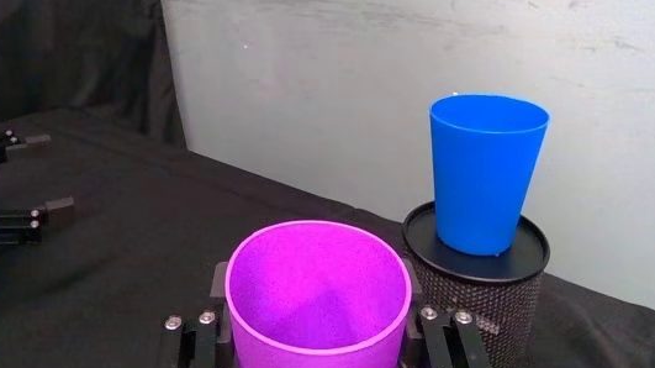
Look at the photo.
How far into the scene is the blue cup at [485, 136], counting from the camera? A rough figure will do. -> 25 centimetres
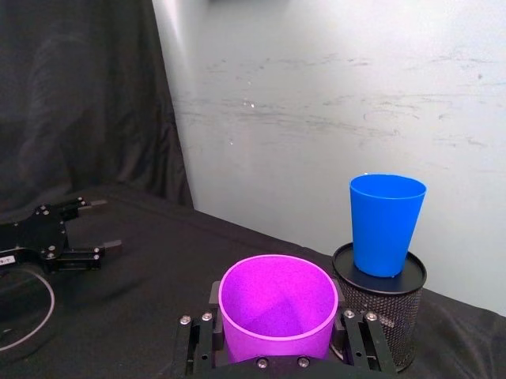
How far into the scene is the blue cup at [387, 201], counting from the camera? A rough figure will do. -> 25 centimetres
